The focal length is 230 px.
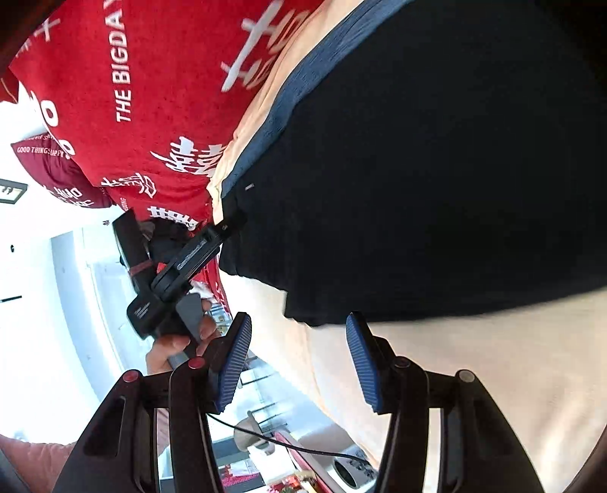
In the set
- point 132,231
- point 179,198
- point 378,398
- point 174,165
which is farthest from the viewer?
point 179,198

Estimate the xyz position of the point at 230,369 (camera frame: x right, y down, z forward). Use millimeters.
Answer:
(-27, 42, 79)

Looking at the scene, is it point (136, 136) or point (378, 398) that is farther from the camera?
point (136, 136)

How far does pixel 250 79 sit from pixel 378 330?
1.089 ft

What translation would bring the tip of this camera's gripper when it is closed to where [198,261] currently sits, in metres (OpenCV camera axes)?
(-0.106, -0.032, 0.096)

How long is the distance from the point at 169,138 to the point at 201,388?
485 mm

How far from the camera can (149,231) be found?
47.66 inches

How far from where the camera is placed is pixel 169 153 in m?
0.439

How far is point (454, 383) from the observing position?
0.201 ft

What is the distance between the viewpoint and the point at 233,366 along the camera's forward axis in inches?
3.24

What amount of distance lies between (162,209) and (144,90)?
884 millimetres

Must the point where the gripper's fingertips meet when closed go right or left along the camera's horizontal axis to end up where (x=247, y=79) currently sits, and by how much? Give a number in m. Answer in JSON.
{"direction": "left", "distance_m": 0.074}

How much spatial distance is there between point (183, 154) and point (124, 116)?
0.580 feet

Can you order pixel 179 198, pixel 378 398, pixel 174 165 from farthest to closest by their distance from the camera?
pixel 179 198 → pixel 174 165 → pixel 378 398

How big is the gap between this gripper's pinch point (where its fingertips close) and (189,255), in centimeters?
15.0

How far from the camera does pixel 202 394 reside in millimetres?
60

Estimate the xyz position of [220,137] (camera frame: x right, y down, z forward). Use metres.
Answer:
(-0.157, -0.232, 0.396)

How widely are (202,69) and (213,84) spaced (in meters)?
0.036

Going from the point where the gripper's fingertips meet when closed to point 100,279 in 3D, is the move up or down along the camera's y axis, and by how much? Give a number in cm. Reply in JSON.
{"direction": "down", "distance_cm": 30.5}

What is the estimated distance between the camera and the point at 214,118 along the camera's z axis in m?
0.330

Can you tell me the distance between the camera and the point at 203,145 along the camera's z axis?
41.8 cm

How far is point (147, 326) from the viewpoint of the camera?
0.191m

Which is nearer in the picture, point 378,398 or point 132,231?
point 378,398

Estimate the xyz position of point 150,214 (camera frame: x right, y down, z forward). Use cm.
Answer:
(-82.3, -23.4, 107.3)

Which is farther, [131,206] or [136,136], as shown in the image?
[131,206]

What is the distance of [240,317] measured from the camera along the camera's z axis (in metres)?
0.108
